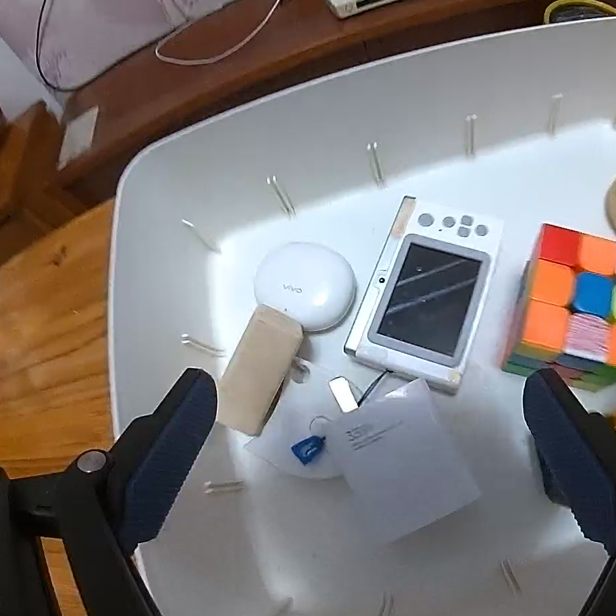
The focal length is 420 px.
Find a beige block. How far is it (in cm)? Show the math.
Pixel: (260, 375)
Opposite edges: (230, 357), (283, 384)
Apparent size = sqrt((283 - 230)^2 + (384 - 357)^2) = 59 px
Physical size ≈ 2.6 cm
Distance from the camera = focal length * physical size / apparent size = 420 * 2.6 / 59 = 18.5 cm
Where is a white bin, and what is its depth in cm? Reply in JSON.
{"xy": [337, 105], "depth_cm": 19.0}
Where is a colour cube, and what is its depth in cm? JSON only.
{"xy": [587, 308], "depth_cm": 14.3}
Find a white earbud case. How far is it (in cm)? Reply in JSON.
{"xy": [306, 284], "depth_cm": 20.3}
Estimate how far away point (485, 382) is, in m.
0.19
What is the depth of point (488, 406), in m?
0.18
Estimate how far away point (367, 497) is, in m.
0.16
